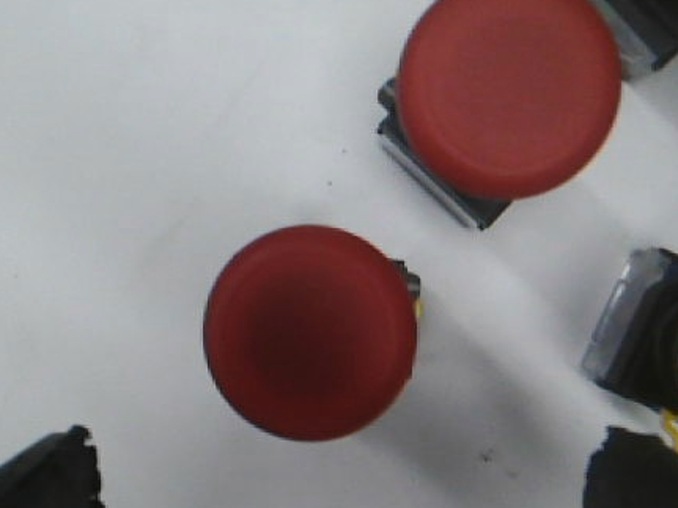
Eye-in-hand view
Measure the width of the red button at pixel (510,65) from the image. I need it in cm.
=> 3.8
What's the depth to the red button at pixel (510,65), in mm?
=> 133
